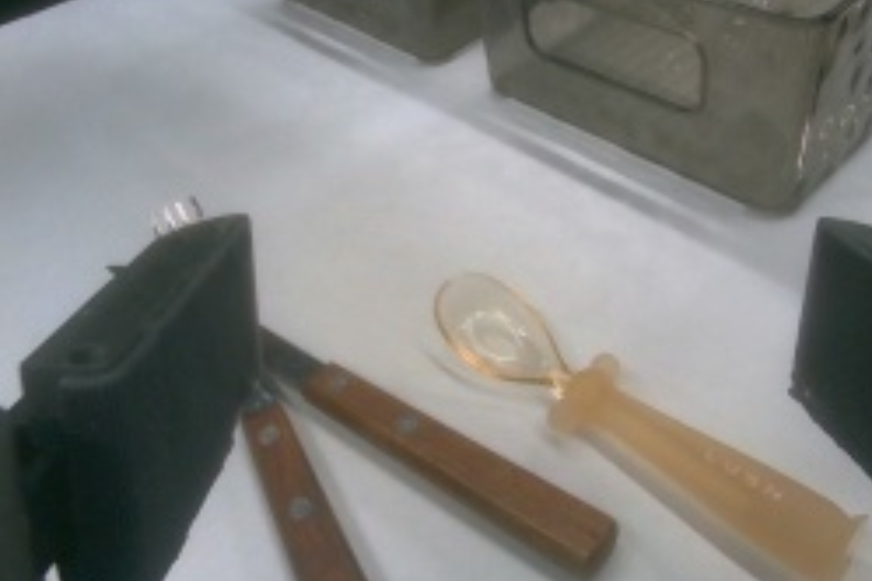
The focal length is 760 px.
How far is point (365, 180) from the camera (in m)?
0.317
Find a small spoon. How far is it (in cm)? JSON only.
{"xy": [765, 516], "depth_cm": 17.6}
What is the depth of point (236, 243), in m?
0.089
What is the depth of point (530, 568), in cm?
18.6
